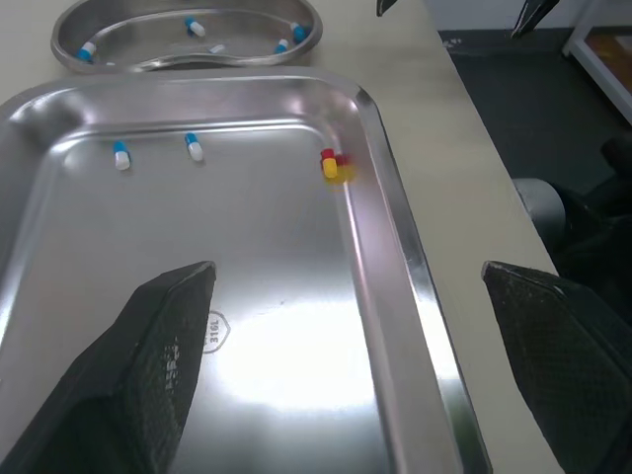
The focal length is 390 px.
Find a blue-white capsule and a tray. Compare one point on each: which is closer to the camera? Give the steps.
Blue-white capsule: pixel (194, 147), depth ≈ 22.1 cm
Tray: pixel (136, 35), depth ≈ 28.1 cm
Depths: 22.1 < 28.1
Answer: blue-white capsule
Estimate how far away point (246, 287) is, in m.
0.177
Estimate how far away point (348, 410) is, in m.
0.149
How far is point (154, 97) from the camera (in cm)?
22.5
